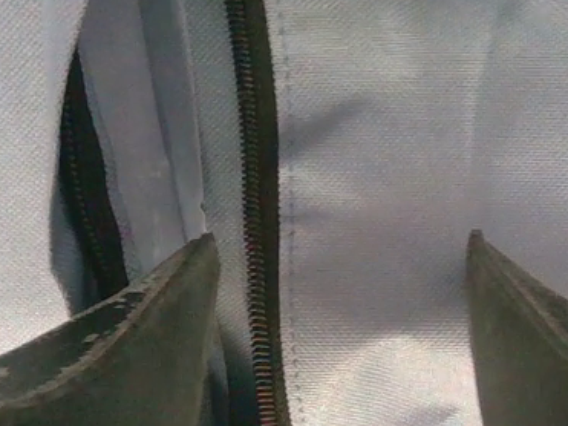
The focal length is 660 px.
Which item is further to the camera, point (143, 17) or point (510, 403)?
point (143, 17)

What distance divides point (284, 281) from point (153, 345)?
0.059m

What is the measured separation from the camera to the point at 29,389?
0.240ft

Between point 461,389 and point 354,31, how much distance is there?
0.098 m

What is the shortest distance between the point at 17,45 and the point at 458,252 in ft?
0.367

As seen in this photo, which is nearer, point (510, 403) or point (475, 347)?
point (510, 403)

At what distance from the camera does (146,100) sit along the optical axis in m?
0.152

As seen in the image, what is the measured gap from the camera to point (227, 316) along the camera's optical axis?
0.543ft

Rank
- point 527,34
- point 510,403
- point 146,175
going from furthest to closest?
point 146,175 > point 527,34 > point 510,403

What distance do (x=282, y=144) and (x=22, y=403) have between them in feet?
0.292

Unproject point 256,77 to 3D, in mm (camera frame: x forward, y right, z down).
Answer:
(142, -6, -29)

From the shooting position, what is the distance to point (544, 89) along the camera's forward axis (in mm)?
139

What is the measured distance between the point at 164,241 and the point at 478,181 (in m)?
0.078

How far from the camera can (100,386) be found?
8.2cm

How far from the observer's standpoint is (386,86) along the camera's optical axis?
5.57 inches

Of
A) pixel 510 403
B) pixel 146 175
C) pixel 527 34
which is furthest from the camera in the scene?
pixel 146 175

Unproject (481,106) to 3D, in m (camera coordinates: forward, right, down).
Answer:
(0.142, 0.044, -0.024)

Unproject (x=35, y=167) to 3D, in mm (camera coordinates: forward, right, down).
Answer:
(162, -58, -11)

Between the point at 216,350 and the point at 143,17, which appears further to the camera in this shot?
the point at 216,350

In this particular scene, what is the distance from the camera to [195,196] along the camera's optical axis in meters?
0.160

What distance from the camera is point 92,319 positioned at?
0.337 feet

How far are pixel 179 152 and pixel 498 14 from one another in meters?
0.078

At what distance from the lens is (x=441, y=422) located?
0.179 metres
